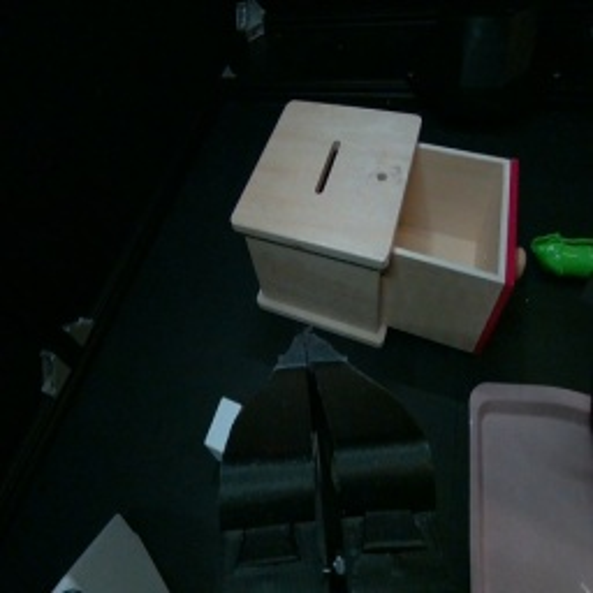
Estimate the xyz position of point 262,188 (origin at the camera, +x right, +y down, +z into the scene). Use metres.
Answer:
(-0.034, -0.081, 0.353)

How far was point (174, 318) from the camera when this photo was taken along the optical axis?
1.492ft

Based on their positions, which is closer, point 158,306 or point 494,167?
point 494,167

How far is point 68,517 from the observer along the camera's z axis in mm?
367

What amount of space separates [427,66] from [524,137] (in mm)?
161

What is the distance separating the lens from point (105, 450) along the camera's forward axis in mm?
391

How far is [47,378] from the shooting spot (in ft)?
1.335

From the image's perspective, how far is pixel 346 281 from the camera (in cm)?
33.8

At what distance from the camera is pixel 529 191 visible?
446 mm

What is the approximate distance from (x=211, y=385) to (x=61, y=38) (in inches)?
12.71

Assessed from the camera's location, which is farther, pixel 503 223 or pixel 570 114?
pixel 570 114

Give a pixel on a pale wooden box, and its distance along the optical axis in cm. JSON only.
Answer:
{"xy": [337, 214], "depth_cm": 32.2}

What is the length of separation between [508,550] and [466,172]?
0.250 metres

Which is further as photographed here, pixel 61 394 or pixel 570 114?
pixel 570 114

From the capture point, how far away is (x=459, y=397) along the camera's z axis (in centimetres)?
34.6

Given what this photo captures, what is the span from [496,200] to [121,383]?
428 millimetres

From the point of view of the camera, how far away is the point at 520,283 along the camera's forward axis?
1.272 feet

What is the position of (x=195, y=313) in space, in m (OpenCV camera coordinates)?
(-0.127, 0.014, 0.452)
